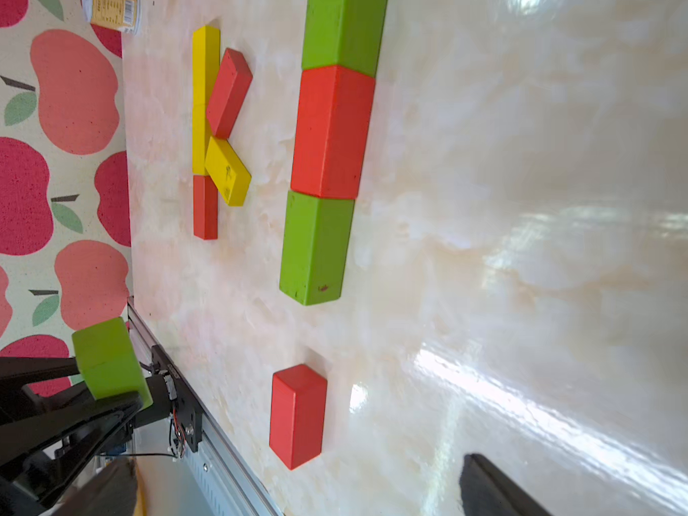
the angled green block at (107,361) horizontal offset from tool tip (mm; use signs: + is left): +106
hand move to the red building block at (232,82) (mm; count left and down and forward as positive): +51, -100, +246
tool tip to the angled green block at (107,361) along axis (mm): 90
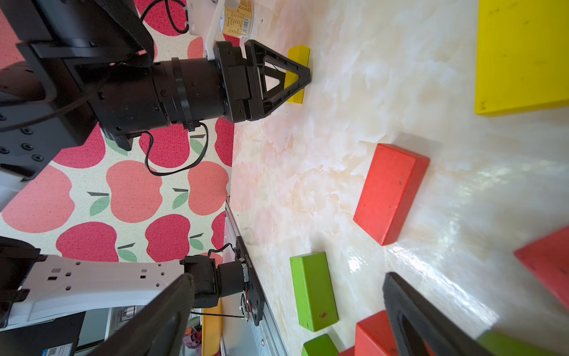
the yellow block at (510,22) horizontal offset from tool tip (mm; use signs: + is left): -93
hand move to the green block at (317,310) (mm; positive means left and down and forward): -29, +105, +51
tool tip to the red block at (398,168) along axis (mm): 50
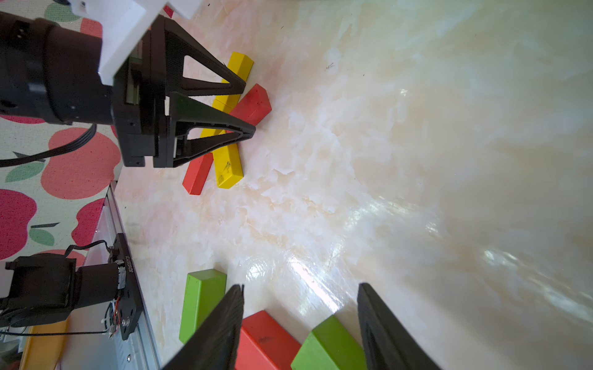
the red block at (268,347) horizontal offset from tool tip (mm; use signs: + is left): +22
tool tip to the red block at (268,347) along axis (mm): 23
